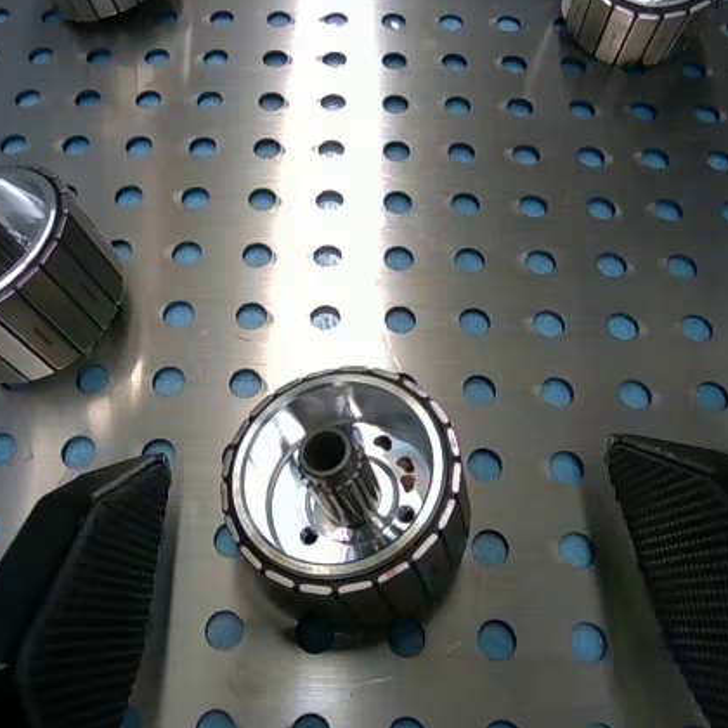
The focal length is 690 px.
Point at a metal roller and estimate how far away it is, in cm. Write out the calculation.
Pixel: (628, 4)
Opposite edges: (562, 9), (709, 9)
Size in the image = 709 - 562 = 147 px
Real size ≈ 3.2 cm
Distance = focal length · real size / size in the image = 690 · 3.2 / 147 = 15.0 cm
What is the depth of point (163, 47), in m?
0.167
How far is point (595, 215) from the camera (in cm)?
14.1
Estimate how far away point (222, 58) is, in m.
0.167
